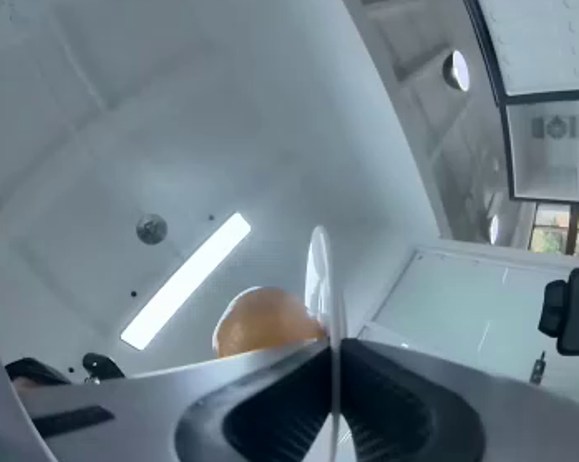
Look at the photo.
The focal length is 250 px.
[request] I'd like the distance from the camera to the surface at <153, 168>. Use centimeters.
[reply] 230.4
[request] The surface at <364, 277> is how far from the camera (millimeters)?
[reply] 2442
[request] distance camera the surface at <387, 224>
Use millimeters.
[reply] 2770
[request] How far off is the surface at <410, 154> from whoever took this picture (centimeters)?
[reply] 180.7
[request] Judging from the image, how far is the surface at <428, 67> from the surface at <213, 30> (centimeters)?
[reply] 366.3
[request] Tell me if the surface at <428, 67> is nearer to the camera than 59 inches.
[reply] No
